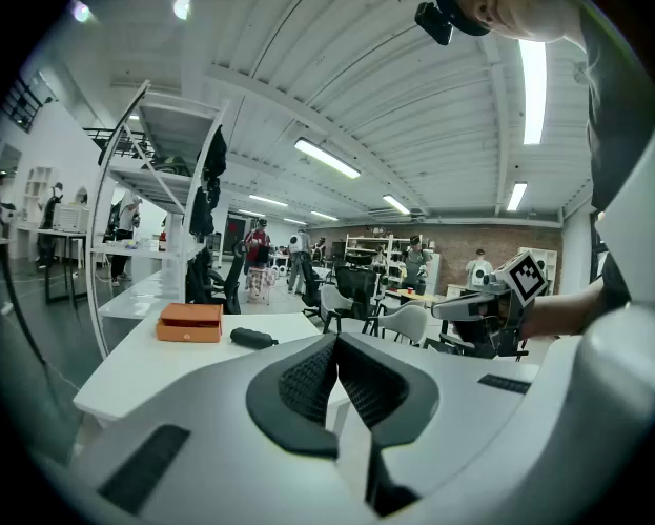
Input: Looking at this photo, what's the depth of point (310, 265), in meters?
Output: 2.276 meters
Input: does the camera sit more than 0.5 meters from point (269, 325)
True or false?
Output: true
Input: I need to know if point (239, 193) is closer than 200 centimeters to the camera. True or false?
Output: false
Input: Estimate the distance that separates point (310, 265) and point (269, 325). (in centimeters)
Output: 157.6 centimeters
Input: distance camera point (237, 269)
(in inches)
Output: 54.3 inches
